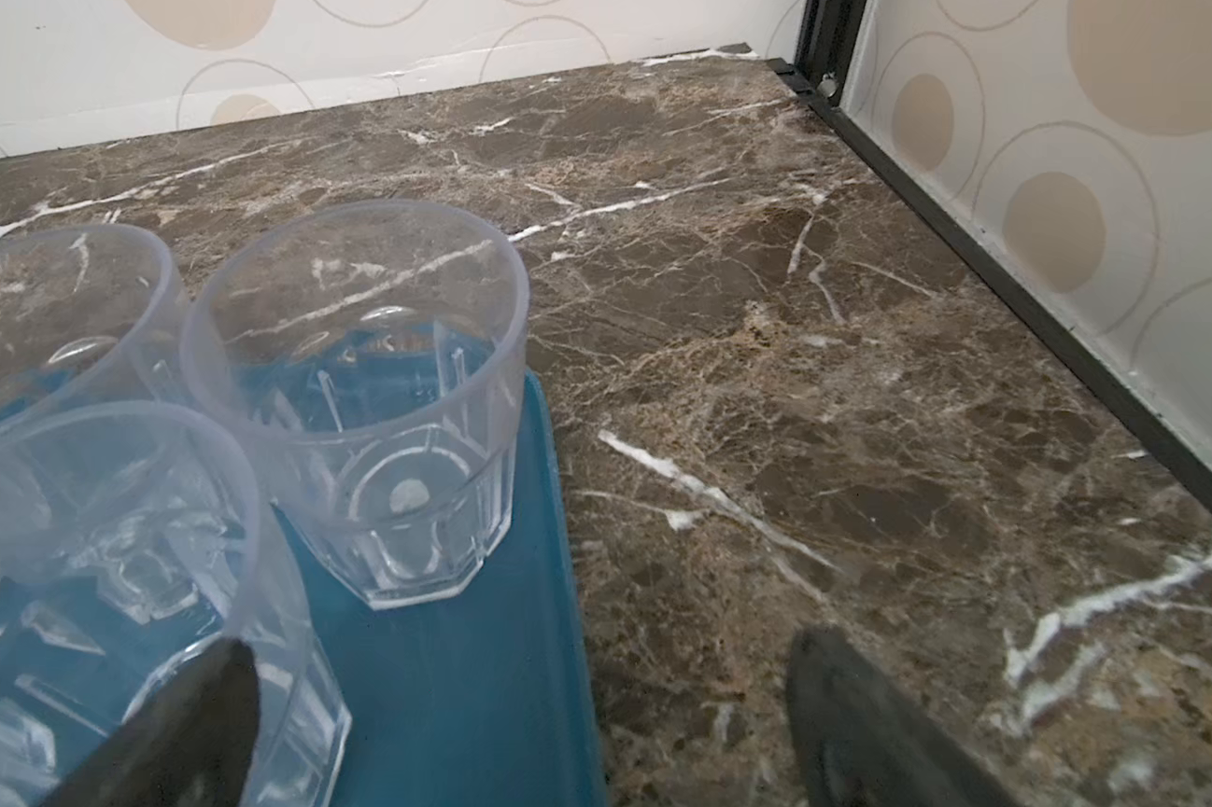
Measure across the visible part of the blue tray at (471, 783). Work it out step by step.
True span ~ 8.0 cm
Edges: (316, 631), (580, 624)
Apparent span = sqrt((580 - 316)**2 + (631 - 624)**2) = 264 px
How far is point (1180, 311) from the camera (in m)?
0.266
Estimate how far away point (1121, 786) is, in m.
0.152
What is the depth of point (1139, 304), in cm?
28.2
